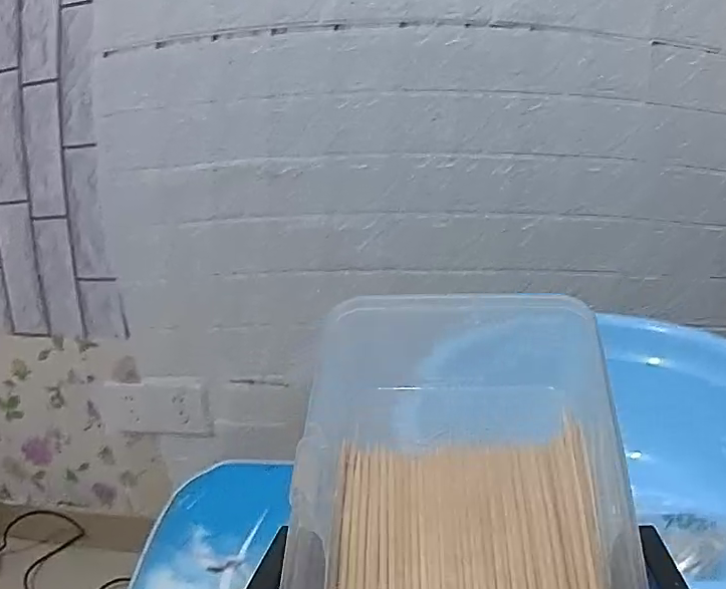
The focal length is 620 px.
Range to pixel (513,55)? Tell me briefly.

Pixel (513,55) lies at roughly 67.3 centimeters from the camera.

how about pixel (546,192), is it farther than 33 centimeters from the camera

Yes.

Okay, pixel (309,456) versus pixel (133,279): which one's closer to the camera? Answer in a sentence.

Looking at pixel (309,456) and pixel (133,279), the camera sits closer to pixel (309,456).

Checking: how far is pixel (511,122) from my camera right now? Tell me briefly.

The camera's distance to pixel (511,122) comes out to 70.4 centimeters.

